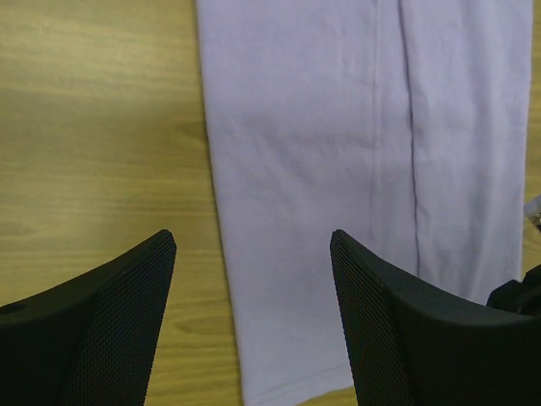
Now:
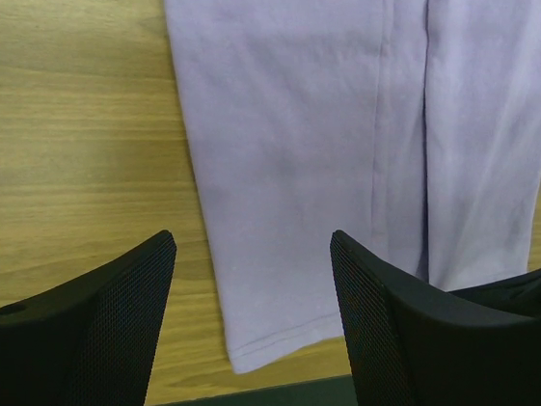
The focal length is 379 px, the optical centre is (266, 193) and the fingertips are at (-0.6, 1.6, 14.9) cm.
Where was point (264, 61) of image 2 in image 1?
[280, 155]
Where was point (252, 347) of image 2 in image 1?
[265, 397]
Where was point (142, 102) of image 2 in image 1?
[182, 187]
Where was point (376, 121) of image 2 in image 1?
[371, 201]
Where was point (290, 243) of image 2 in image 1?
[300, 302]
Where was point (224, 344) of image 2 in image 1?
[240, 394]
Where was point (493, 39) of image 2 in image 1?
[464, 133]
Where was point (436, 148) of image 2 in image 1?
[423, 215]
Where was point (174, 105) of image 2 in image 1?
[207, 189]
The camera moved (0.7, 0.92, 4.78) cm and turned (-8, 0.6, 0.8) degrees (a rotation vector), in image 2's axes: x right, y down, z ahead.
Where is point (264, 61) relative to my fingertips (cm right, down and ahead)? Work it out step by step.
In image 1: (280, 155)
Lens distortion: small
Corrected for the turn = (280, 155) rotated by (8, -0.6, -0.8) degrees = (275, 100)
Disparity in y = 100 − 61 = 39 px
Pixels from centre = 100 − 193 = -93 px
Depth = (focal length × move down − pixels from centre × move ahead) / disparity = (379 × 0.92 − (-93) × 4.78) / 39 = (348.68 − (-444.54)) / 39 = 793.22 / 39 = 20.3 cm
Right of the camera = (x − centre x) × depth / focal length = (264 − 266) × 20.3 / 379 = -0.1 cm
Down from the camera = (y − centre y) × depth / focal length = (61 − 193) × 20.3 / 379 = -7.1 cm
Offset = (right, down, depth) − fingertips = (-0.1, -7.1, 20.3) − (-0.6, 1.6, 14.9) = (0.5, -8.7, 5.4) cm
Between the fingers? no
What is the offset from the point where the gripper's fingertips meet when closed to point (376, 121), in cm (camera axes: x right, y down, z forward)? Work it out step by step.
In image 1: (371, 201)
Lens distortion: small
Corrected for the turn = (371, 201) rotated by (8, -0.6, -0.8) degrees = (367, 146)
Disparity in y = 146 − 121 = 25 px
Pixels from centre = 146 − 193 = -47 px
Depth = (focal length × move down − pixels from centre × move ahead) / disparity = (379 × 0.92 − (-47) × 4.78) / 25 = (348.68 − (-224.66)) / 25 = 573.34 / 25 = 22.9 cm
Right of the camera = (x − centre x) × depth / focal length = (376 − 266) × 22.9 / 379 = 6.6 cm
Down from the camera = (y − centre y) × depth / focal length = (121 − 193) × 22.9 / 379 = -4.4 cm
Offset = (right, down, depth) − fingertips = (6.6, -4.4, 22.9) − (-0.6, 1.6, 14.9) = (7.2, -6.0, 8.0) cm
Between the fingers? no
